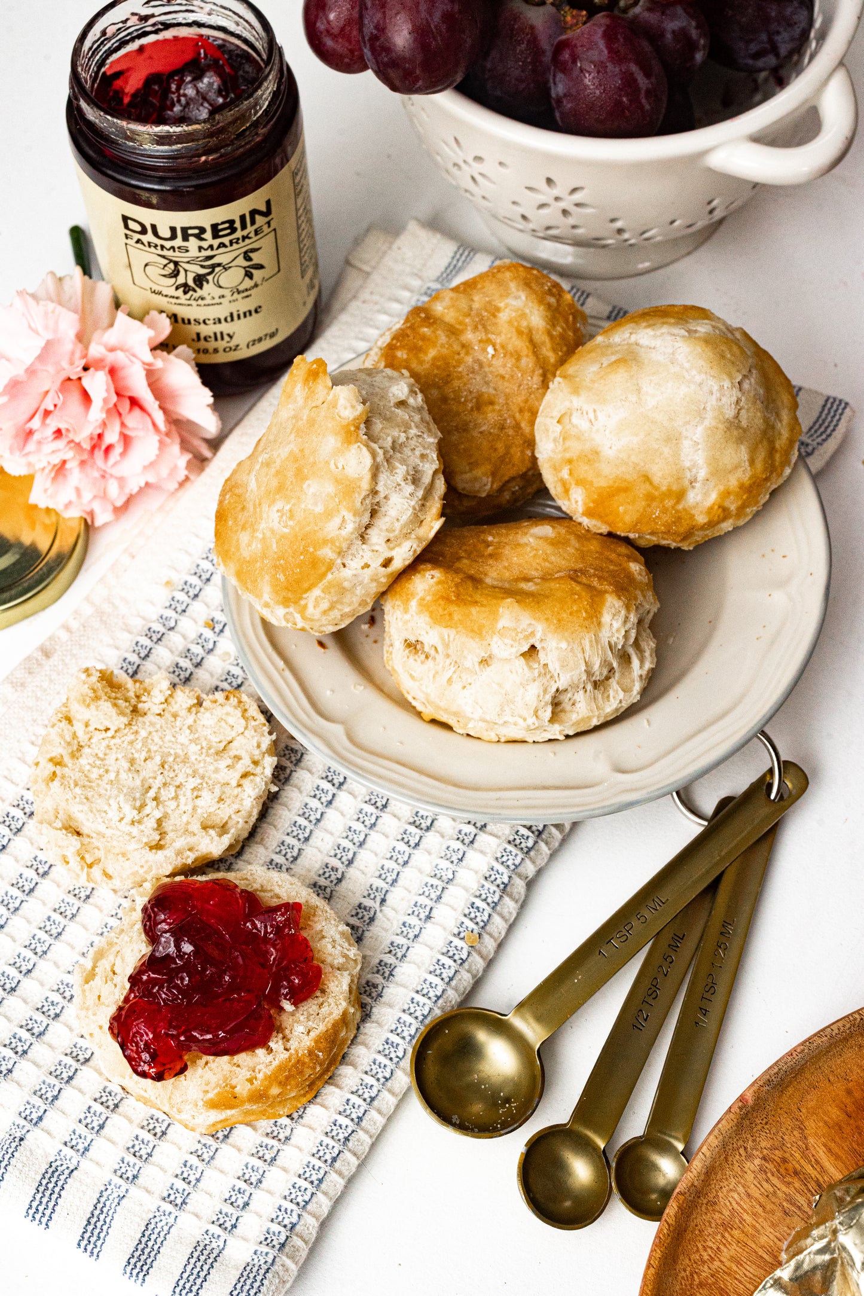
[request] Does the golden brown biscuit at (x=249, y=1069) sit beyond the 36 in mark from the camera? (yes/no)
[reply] No
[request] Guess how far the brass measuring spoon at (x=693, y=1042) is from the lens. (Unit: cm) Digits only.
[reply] 47.1
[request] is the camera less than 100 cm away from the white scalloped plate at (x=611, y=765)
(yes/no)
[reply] Yes
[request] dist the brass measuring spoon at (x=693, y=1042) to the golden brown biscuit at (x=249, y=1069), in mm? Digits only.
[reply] 113
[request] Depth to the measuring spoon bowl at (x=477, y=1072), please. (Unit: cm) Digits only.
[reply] 47.3
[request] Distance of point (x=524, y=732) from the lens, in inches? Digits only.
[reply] 18.4
